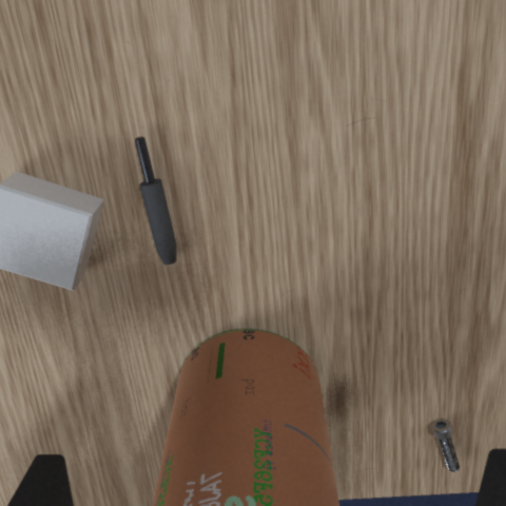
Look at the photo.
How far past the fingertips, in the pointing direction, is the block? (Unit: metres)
Around 0.097 meters
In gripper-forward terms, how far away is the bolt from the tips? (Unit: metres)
Around 0.100 meters
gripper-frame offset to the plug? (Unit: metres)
0.041 meters left, 0.033 meters up, 0.106 meters forward
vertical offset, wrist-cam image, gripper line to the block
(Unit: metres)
0.027 meters up
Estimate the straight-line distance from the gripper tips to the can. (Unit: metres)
Around 0.053 meters
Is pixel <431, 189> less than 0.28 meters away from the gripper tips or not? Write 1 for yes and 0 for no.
1
